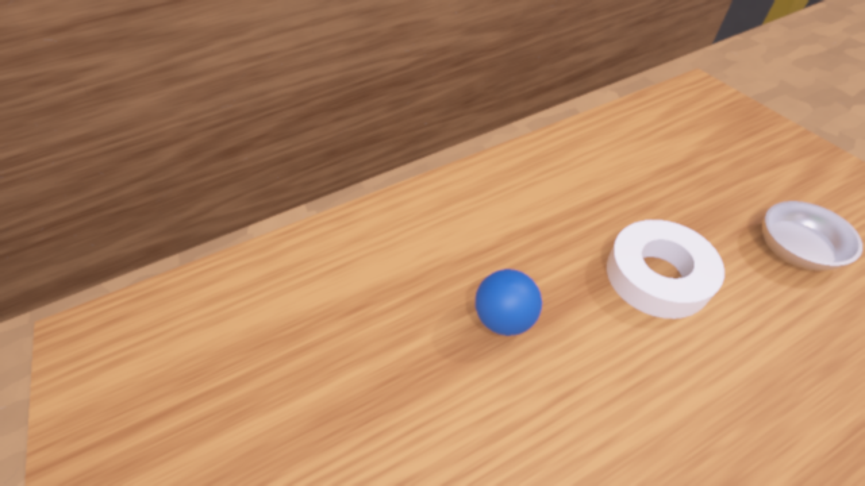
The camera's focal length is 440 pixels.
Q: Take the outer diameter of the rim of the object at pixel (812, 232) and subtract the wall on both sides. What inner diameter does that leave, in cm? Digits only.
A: 5.2
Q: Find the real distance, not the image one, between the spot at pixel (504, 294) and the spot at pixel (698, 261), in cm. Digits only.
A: 13.3
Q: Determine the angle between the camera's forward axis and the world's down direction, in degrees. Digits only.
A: 39
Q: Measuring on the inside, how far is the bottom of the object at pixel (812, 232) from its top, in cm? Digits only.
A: 1.3
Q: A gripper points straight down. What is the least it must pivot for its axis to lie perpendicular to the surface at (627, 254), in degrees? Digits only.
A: 0
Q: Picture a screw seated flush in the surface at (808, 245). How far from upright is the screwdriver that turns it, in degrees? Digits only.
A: 0
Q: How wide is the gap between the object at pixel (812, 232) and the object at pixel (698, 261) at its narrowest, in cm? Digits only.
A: 4.4
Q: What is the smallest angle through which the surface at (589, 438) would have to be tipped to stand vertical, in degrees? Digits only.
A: 90
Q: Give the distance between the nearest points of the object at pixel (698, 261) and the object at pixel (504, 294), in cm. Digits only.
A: 5.7
